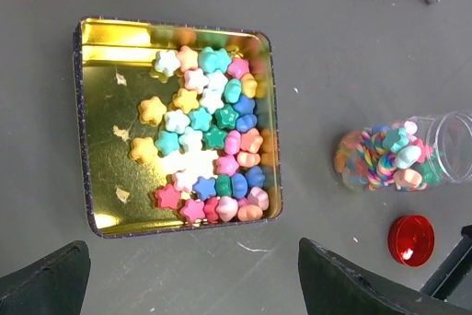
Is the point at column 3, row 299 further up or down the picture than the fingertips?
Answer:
down
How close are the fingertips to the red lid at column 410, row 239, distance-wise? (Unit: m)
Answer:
0.40 m
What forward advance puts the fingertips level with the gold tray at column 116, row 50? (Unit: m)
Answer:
0.23 m
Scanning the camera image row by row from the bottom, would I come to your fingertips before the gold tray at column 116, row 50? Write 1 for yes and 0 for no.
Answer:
1
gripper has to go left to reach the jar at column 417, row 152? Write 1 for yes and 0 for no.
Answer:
0
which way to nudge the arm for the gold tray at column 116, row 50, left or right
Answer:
left
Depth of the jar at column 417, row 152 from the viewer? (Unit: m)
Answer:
0.32 m
